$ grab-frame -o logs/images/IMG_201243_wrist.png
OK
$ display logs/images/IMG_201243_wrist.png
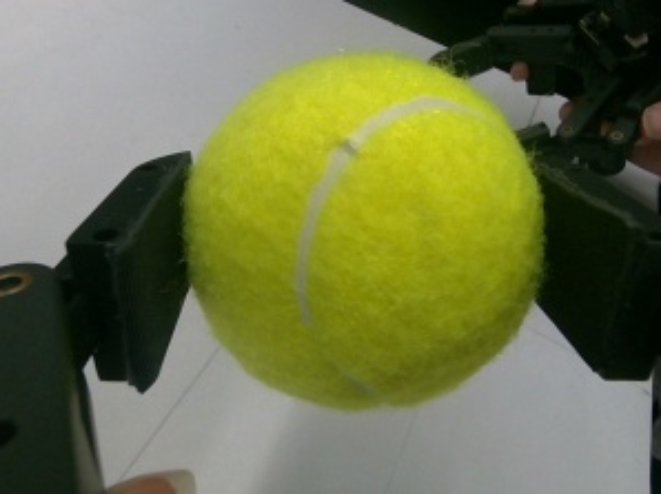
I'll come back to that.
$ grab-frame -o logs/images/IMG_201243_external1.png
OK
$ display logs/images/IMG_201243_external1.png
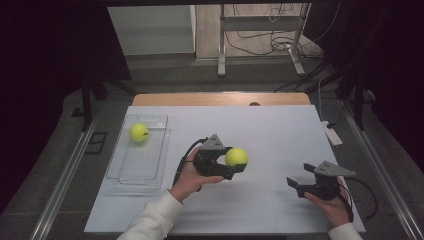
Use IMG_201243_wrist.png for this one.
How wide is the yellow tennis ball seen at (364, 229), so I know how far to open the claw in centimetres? ~6.8 cm
